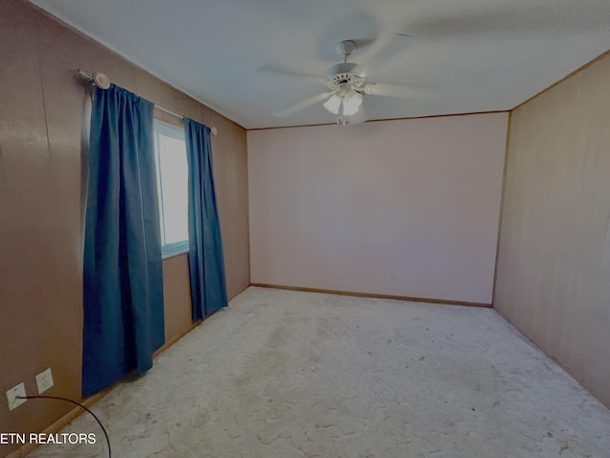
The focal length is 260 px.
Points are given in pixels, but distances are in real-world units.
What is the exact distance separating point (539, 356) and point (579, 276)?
0.80m

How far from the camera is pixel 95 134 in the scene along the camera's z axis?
5.26 ft

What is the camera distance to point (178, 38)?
62.5 inches

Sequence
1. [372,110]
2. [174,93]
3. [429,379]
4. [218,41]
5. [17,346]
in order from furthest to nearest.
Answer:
[372,110]
[174,93]
[429,379]
[218,41]
[17,346]

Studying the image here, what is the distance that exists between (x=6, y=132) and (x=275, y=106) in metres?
2.05

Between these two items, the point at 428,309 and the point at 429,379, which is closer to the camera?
the point at 429,379

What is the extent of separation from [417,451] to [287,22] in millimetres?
2433

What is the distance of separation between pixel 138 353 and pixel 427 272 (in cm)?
311

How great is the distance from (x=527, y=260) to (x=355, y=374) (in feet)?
6.61

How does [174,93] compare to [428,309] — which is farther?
[428,309]

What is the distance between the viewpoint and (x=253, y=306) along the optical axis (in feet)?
10.5

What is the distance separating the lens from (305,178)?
3.55m

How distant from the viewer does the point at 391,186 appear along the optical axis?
3.26 metres

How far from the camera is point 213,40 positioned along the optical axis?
1605 mm

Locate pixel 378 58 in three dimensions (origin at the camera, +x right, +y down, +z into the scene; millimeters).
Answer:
(511, -1186, 1795)

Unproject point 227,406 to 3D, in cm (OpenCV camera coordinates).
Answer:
(-50, 114, 166)

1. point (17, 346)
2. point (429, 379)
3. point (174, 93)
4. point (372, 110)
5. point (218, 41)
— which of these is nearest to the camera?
point (17, 346)

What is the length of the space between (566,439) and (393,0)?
2.52m

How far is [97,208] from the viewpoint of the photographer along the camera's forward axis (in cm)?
164

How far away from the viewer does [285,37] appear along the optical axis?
158cm

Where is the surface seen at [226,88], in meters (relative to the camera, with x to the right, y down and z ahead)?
(-0.70, -1.25, 2.31)

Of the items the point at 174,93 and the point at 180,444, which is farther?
the point at 174,93

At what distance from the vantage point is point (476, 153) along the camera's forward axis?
2.98 m
